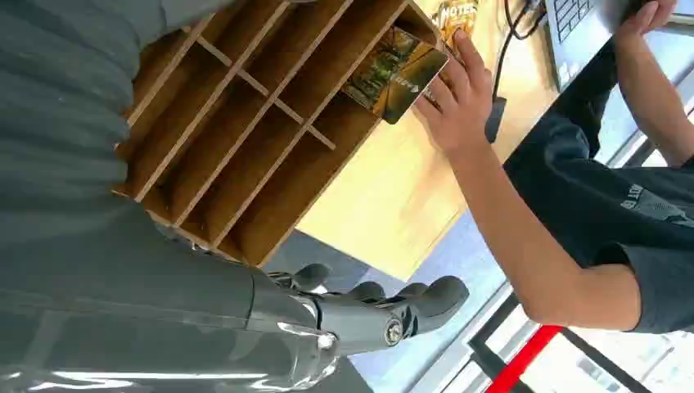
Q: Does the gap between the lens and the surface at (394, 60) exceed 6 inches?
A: yes
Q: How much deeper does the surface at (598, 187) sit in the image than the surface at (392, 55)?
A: around 13.7 inches
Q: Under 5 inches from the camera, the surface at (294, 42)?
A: no
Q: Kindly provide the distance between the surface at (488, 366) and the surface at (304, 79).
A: around 128.7 inches
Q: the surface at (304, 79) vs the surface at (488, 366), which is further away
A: the surface at (488, 366)
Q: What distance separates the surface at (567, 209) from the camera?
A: around 23.2 inches
